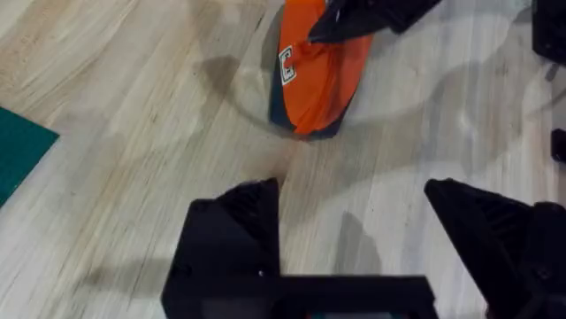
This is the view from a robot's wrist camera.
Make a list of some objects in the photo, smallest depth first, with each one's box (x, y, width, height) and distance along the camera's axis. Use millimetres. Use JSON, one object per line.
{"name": "orange and black pouch", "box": [269, 0, 171, 138], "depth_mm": 288}
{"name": "green mat", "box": [0, 107, 58, 100], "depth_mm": 293}

